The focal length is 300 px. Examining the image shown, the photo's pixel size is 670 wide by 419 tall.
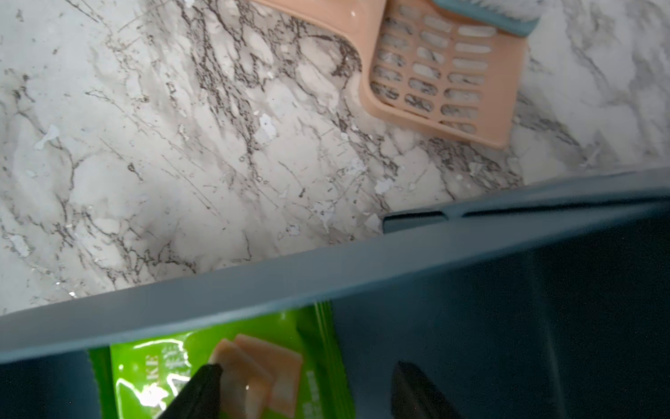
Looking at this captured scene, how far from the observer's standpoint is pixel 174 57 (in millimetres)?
171

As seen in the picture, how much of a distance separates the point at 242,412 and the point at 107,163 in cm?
14.9

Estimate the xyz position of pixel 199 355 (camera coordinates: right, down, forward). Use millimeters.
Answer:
(-43, 43, 91)

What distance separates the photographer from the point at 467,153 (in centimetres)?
21.7

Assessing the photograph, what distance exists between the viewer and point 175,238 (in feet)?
0.545

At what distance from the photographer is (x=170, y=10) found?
0.172 meters

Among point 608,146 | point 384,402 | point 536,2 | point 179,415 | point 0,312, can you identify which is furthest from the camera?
point 608,146

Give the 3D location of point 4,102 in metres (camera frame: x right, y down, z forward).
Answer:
(-0.183, -0.056, 0.147)

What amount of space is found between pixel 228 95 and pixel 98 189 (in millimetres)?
90

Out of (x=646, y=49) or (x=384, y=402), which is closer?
(x=384, y=402)

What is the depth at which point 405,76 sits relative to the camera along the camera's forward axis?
207 millimetres

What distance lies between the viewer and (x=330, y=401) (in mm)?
98

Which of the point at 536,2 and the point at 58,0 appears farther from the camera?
the point at 536,2

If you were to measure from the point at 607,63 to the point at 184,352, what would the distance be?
32.7 cm

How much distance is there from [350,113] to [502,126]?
3.67 inches

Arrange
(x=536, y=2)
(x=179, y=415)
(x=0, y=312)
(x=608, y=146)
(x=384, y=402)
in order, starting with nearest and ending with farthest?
(x=179, y=415) < (x=384, y=402) < (x=0, y=312) < (x=536, y=2) < (x=608, y=146)

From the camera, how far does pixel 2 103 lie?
0.482ft

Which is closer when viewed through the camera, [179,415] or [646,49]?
[179,415]

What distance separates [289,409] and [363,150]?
0.474 feet

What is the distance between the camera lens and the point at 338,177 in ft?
0.633

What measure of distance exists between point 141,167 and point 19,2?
10.9cm

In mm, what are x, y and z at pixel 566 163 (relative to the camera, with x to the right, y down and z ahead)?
(163, -31, 235)

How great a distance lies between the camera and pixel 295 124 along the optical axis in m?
0.188
